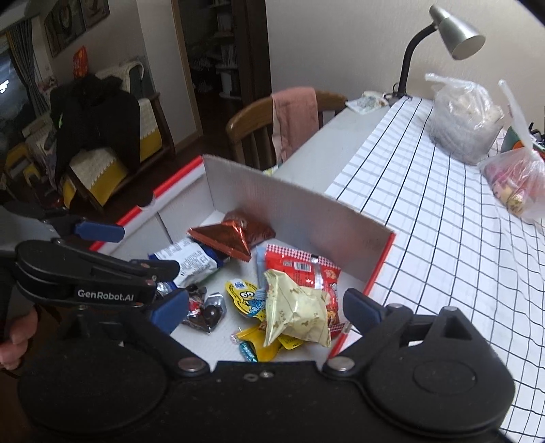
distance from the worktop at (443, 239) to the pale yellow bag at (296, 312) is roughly 312 millimetres
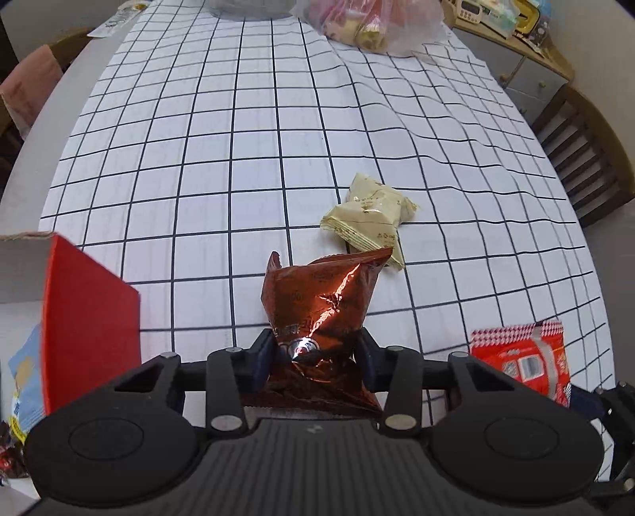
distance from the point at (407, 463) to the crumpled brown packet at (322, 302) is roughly 92 millimetres
